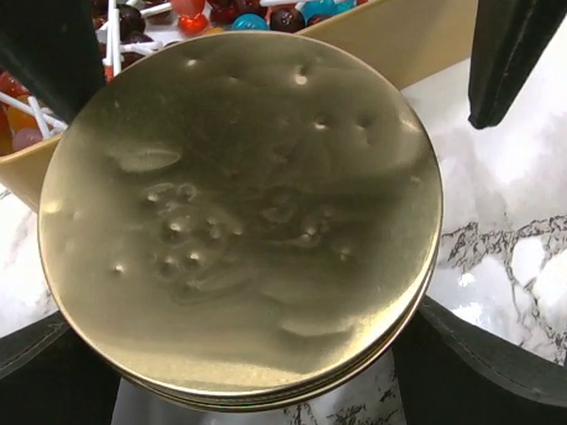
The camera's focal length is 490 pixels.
> How far back from the lens is the gold tin at (240,213)? In cm, please. Format: JSON
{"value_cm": 9.4}
> How far should the jaws open to grab the gold tin at (240,213)? In cm, please. Format: JSON
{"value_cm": 7.8}
